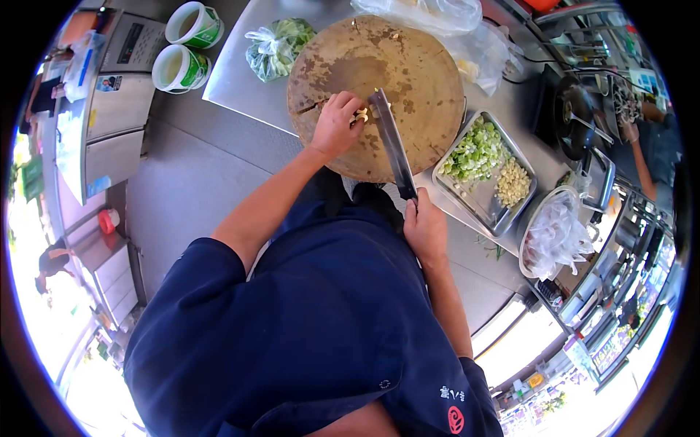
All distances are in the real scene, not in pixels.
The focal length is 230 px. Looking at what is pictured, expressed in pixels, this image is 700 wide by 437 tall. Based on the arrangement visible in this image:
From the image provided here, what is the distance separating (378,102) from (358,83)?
0.362 feet

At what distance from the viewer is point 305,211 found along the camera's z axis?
0.478 meters

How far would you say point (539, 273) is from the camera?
1.786 feet

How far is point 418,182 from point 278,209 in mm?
419

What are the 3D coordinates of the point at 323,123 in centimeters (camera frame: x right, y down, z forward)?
(-5.1, -17.7, 42.4)

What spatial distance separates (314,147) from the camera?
42.9 centimetres

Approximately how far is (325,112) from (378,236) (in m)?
0.265

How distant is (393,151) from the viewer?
419mm

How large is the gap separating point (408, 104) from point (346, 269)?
1.290ft

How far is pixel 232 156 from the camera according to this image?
1.345 m

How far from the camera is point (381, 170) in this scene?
519 mm

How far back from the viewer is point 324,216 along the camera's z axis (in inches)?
17.41

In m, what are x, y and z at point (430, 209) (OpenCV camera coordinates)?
(0.145, -0.005, 0.380)

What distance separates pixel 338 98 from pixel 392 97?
5.23 inches

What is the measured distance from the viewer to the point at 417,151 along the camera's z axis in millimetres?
498

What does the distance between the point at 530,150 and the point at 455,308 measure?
24.36 inches

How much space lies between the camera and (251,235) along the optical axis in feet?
1.079

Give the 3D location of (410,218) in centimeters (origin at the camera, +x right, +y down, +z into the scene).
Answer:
(11.4, 1.2, 40.4)
